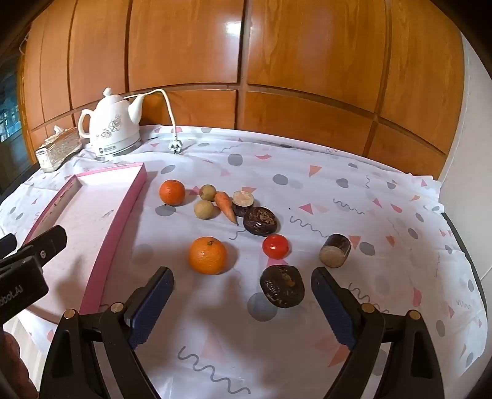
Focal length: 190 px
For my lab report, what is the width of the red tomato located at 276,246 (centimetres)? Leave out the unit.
3.2

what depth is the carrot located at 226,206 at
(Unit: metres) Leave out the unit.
0.261

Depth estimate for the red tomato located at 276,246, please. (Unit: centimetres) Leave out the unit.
20.6

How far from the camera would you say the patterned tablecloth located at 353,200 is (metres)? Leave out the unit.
0.325

